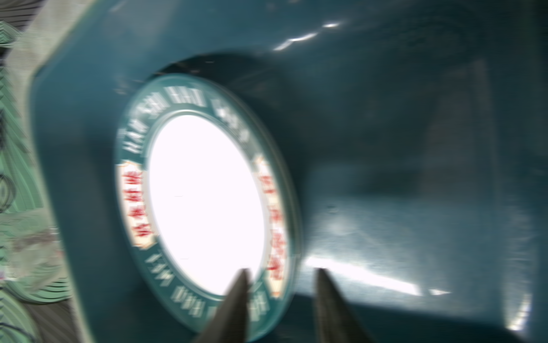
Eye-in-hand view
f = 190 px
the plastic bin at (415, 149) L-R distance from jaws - Right: 7.4 cm.
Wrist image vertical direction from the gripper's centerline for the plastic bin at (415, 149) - Up.
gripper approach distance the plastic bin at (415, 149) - 3.5 cm.
